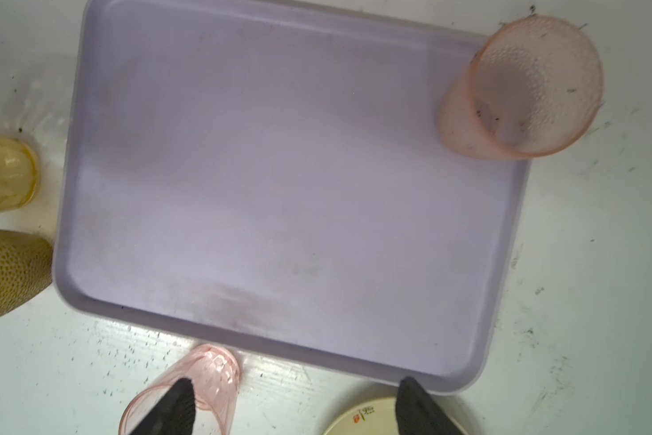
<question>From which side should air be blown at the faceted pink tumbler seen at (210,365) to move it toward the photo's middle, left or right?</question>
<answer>Left</answer>
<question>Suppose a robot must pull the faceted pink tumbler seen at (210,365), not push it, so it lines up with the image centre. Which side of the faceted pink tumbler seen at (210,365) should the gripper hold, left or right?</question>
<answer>Right</answer>
